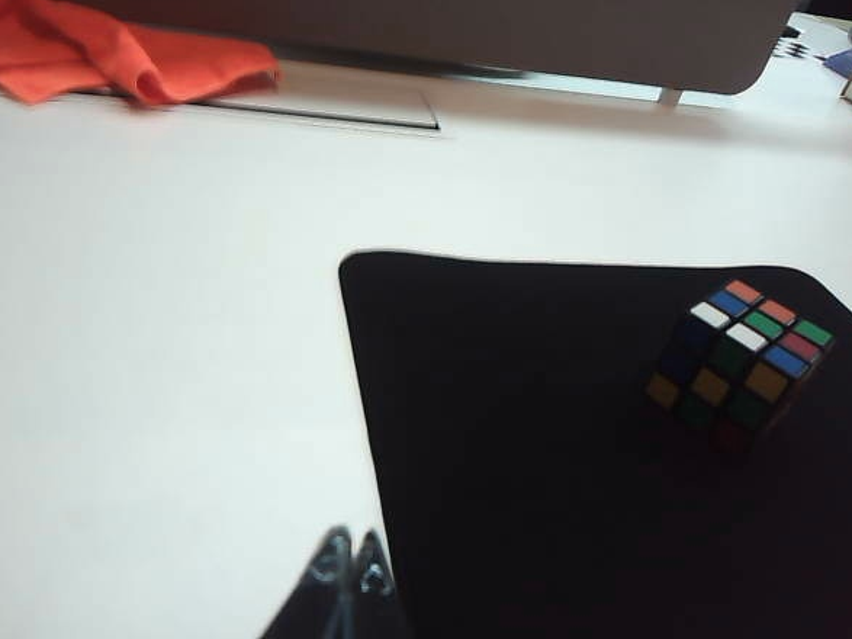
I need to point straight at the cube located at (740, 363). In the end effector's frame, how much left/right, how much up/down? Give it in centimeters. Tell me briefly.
Shift 16.1 centimeters to the right and 10.3 centimeters down.
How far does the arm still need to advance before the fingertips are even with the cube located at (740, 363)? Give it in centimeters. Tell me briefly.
Something like 19.6 centimeters.
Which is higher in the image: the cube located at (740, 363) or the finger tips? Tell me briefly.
In the image, the cube located at (740, 363) appears higher than the finger tips.
